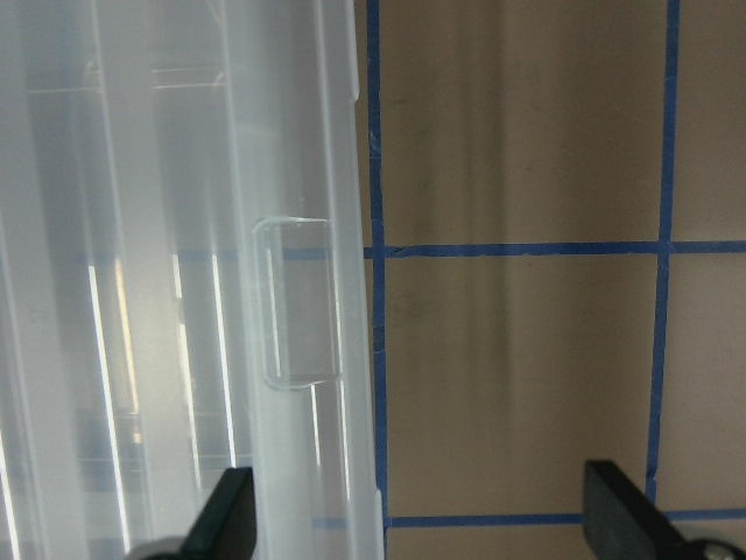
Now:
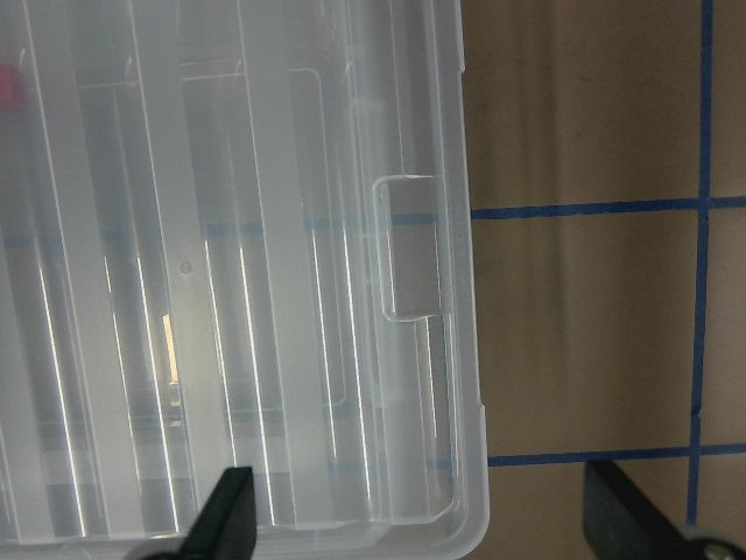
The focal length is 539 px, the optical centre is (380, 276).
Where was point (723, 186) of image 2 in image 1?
[685, 229]
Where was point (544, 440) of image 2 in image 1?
[484, 500]
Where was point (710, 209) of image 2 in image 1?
[671, 254]
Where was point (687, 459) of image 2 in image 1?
hidden
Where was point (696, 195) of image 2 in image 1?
[656, 238]
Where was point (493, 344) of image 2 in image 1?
[430, 393]
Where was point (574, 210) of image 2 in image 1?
[521, 250]
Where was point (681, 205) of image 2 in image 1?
[639, 249]
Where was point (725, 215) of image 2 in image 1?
[687, 261]
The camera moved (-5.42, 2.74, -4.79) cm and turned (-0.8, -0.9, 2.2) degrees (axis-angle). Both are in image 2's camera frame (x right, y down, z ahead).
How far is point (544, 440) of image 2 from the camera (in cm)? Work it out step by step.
Same point in image 1: (484, 500)
Lens distortion: small
Corrected for the turn = (484, 500) rotated by (0.8, 0.9, -2.2) degrees = (501, 488)
Shift in y = 488 − 440 = 48 px
Pixels from centre = 488 − 276 = 212 px
Depth = (focal length × move down − pixels from centre × move ahead) / shift = (539 × 2.74 − 212 × (-4.79)) / 48 = (1476.86 − (-1015.48)) / 48 = 2492.34 / 48 = 51.9 cm
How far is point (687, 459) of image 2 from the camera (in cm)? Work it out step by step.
Same point in image 1: hidden, so can't triangulate
Depth by eye ≈ 52.5 cm
